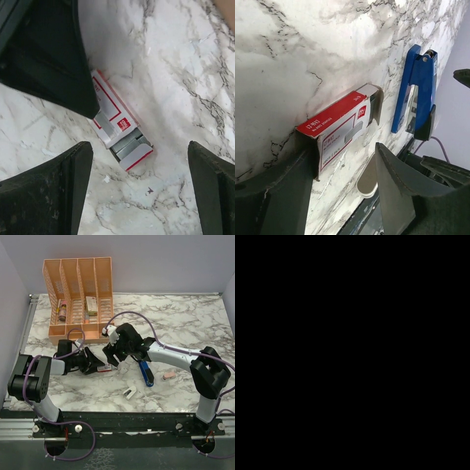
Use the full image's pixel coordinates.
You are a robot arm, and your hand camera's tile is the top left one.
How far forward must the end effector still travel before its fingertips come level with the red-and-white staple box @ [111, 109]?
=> About 5.3 centimeters.
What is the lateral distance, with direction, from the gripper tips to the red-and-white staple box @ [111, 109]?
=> It comes to 2.8 centimeters to the left.
